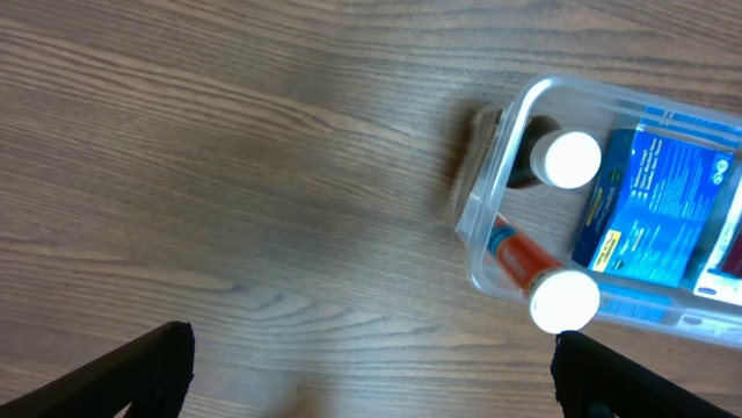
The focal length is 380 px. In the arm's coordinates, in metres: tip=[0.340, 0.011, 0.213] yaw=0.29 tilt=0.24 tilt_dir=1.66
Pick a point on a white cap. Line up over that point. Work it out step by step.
White cap: at (565, 295)
Going straight down, the gripper lands at: (358, 193)
Offset right in the picture: about 0.100 m
Offset up in the picture: about -0.026 m
Picture right, in the arm's axes = (cos(yaw), sin(yaw)) = (cos(0.29), sin(0.29)) = (0.958, 0.286)
Picture up, in the arm's axes = (-sin(yaw), cos(yaw)) = (-0.286, 0.958)
Move = offset right * picture right + offset up * picture up = 0.100 * (0.958, 0.286) + (-0.026) * (-0.286, 0.958) = (0.103, 0.004) m
Target = tip + move = (0.340, 0.011) + (0.103, 0.004) = (0.443, 0.015) m
Distance to move = sqrt(0.103^2 + 0.004^2) = 0.103 m
Lined up to begin with (within 0.02 m)? 0.103 >= 0.02, so no
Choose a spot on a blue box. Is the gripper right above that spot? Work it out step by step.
Blue box: at (663, 173)
Going straight down, the gripper lands at: (358, 193)
Offset right in the picture: about 0.228 m
Offset up in the picture: about 0.022 m
Picture right, in the arm's axes = (cos(yaw), sin(yaw)) = (cos(0.29), sin(0.29)) = (0.958, 0.286)
Picture up, in the arm's axes = (-sin(yaw), cos(yaw)) = (-0.286, 0.958)
Move = offset right * picture right + offset up * picture up = 0.228 * (0.958, 0.286) + 0.022 * (-0.286, 0.958) = (0.212, 0.086) m
Target = tip + move = (0.340, 0.011) + (0.212, 0.086) = (0.552, 0.097) m
Distance to move = sqrt(0.212^2 + 0.086^2) = 0.229 m
Lined up (within 0.02 m)? 0.229 >= 0.02, so no
